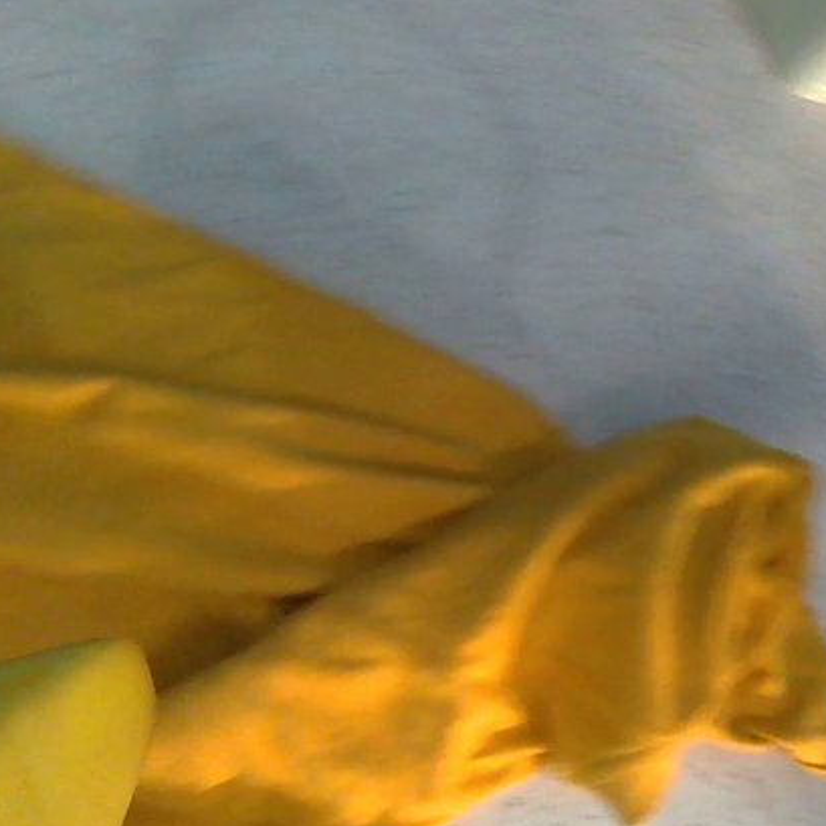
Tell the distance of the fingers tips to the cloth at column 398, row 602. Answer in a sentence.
I'd put it at 7.4 inches.
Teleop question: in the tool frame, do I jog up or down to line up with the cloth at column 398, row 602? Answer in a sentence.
It's down.
